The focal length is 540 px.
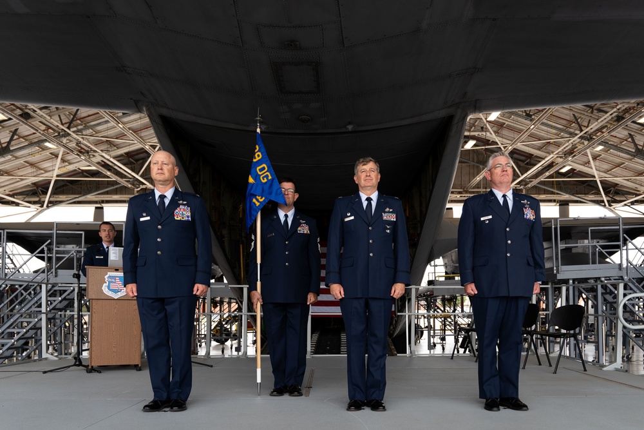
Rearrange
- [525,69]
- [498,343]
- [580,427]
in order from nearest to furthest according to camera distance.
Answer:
[580,427], [498,343], [525,69]

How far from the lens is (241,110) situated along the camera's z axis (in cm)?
575

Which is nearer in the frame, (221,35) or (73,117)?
(221,35)

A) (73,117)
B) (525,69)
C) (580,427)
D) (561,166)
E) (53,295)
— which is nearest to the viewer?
(580,427)

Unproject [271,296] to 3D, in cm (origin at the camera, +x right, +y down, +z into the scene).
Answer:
(-40, 64, 421)

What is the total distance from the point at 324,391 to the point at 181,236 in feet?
5.47

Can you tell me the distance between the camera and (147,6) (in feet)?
13.6

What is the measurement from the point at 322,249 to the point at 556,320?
7.03 m

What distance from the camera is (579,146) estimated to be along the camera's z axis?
2128 centimetres

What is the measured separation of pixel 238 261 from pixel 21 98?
4.21m

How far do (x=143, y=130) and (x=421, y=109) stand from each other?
60.1 ft

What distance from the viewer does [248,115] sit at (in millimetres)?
5852

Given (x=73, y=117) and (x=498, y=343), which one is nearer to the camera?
(x=498, y=343)

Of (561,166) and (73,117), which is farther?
(561,166)

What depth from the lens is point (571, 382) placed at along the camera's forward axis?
15.6 ft

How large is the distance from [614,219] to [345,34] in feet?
28.9

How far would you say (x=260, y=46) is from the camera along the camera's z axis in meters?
4.55

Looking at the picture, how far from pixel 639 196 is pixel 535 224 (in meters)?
25.6

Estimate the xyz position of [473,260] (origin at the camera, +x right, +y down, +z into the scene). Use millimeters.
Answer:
(1075, 324, 3809)

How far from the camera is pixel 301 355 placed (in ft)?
14.0

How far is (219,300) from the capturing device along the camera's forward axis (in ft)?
58.0

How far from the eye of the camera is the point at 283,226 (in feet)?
14.4

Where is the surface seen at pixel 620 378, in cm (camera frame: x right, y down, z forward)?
(278, 152, 500)
